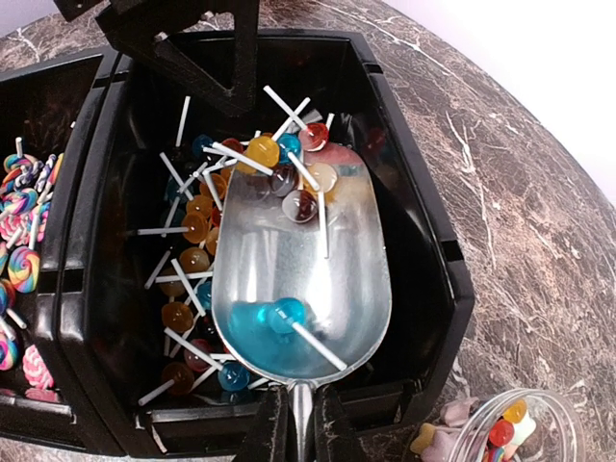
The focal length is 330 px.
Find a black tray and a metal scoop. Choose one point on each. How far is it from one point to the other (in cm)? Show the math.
Black tray: pixel (110, 329), depth ~ 8.6 cm
Metal scoop: pixel (270, 259), depth ~ 11.9 cm
Difference across the image ~ 5.1 cm
Depth difference = 11.9 - 8.6 = 3.3 cm
Total distance = sqrt(difference across the image**2 + depth difference**2) = sqrt(5.1**2 + 3.3**2) = 6.1 cm
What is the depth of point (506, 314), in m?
0.20
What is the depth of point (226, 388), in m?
0.13
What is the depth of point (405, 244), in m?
0.11
